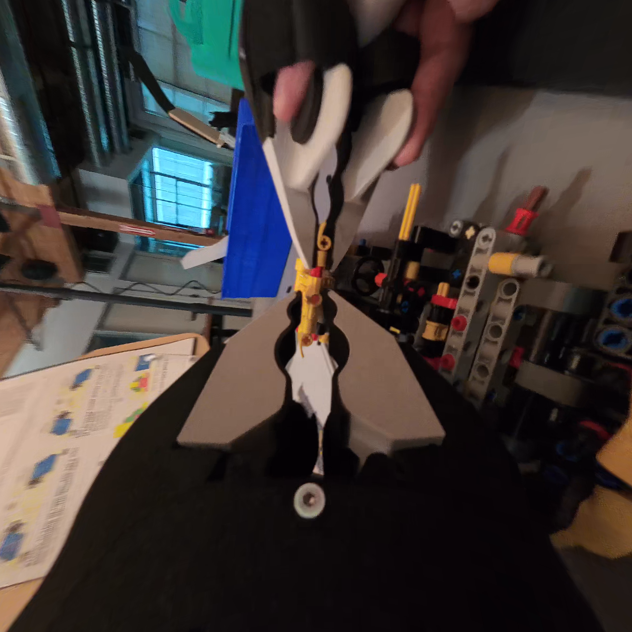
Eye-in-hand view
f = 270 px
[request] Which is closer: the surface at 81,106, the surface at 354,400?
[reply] The surface at 354,400.
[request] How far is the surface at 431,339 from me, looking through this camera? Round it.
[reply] Around 0.1 m.
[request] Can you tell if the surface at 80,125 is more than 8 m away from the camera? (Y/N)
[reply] N.
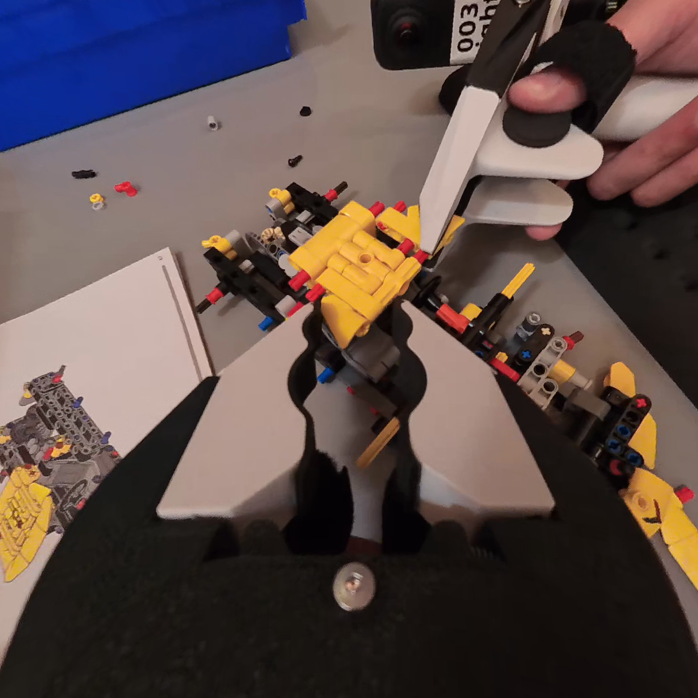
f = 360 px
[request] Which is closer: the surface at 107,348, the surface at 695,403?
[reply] The surface at 695,403.
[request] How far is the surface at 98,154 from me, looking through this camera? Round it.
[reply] Around 0.3 m.
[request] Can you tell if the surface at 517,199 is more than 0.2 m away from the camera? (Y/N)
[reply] N.
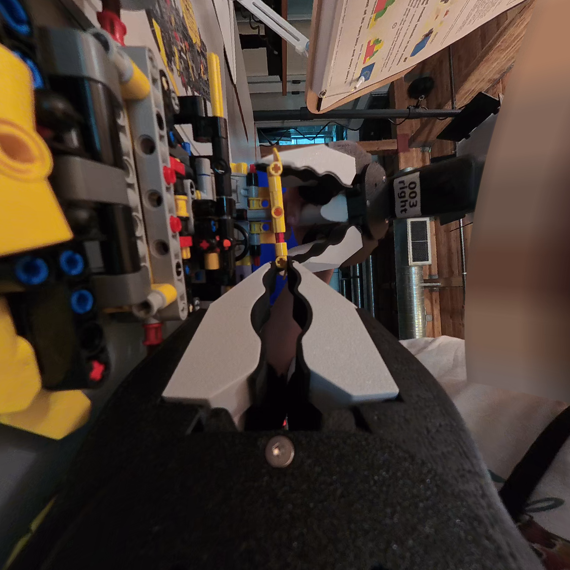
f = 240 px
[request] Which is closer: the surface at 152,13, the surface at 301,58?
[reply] The surface at 152,13.
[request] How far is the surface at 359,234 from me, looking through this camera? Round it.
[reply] Around 0.2 m.
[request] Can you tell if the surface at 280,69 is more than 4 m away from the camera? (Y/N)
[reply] N.
